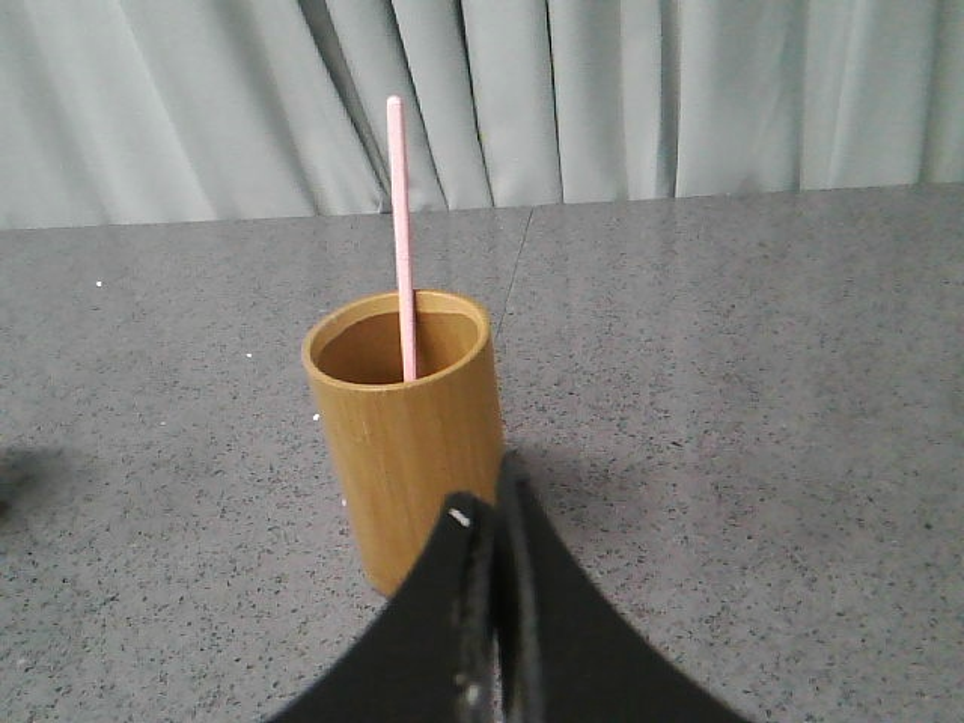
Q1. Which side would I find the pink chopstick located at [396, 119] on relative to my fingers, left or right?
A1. Left, I think.

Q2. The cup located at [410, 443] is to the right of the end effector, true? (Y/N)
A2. N

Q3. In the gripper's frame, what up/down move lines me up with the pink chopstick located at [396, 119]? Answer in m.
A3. Move the gripper 0.05 meters up.

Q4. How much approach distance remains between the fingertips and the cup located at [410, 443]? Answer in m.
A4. 0.17 meters ahead.

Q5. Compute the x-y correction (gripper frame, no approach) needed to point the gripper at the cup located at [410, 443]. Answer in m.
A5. Move 0.03 meters left and 0.07 meters down.

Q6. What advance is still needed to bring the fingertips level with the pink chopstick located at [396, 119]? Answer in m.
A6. Around 0.26 meters forward.

